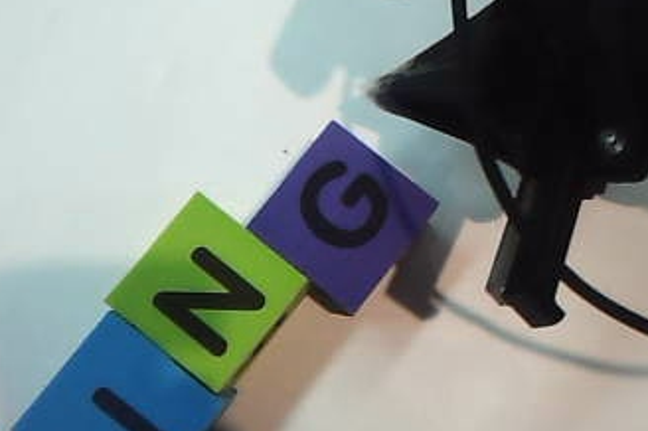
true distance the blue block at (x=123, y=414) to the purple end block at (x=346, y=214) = 10.0 cm
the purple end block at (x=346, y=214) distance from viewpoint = 31.9 cm
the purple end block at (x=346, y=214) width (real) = 4.9 cm
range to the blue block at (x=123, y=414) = 30.1 cm
